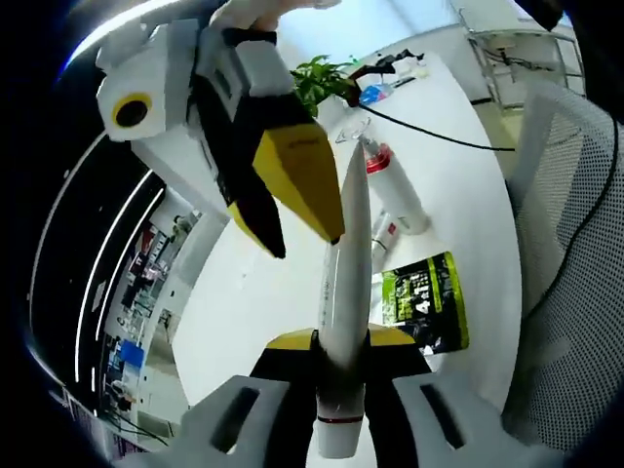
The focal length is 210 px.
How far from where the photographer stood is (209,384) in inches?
13.96

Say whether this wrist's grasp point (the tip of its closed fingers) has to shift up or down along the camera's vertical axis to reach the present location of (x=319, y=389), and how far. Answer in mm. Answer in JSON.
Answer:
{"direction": "down", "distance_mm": 23}

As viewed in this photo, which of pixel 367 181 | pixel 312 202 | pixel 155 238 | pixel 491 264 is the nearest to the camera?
pixel 312 202

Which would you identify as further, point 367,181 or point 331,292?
point 367,181

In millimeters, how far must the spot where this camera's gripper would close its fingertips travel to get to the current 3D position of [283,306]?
265

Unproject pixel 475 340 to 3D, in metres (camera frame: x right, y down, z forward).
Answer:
(0.143, 0.101, 0.151)

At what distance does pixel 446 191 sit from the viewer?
0.28 m

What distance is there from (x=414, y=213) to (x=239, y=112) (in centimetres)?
23.3

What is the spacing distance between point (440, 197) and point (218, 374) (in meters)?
0.59

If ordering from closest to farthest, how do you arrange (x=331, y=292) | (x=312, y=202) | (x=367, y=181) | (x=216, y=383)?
(x=312, y=202) → (x=331, y=292) → (x=367, y=181) → (x=216, y=383)

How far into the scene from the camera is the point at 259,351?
1.075 feet

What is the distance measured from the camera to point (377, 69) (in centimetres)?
85.2

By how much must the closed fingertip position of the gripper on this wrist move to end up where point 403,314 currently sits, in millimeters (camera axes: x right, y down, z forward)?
(84, 35, 92)

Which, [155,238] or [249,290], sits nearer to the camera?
[249,290]

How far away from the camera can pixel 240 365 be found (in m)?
0.34

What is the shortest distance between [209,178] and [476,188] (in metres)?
2.81

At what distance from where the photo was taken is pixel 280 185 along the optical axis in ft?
0.24

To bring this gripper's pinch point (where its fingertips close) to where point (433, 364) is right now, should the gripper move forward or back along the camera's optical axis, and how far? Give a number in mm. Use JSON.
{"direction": "forward", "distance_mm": 41}

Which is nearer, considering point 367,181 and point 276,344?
point 276,344

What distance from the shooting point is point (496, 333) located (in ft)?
0.46

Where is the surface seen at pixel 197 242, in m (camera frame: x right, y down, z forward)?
(-0.792, 0.014, 1.022)

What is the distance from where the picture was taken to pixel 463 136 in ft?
1.01

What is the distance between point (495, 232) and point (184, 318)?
1112mm

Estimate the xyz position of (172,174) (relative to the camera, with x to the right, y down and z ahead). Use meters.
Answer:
(-2.041, -0.838, 1.929)

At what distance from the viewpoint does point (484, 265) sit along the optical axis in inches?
7.34

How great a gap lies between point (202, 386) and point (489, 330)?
634 mm

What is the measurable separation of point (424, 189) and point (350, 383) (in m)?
0.31
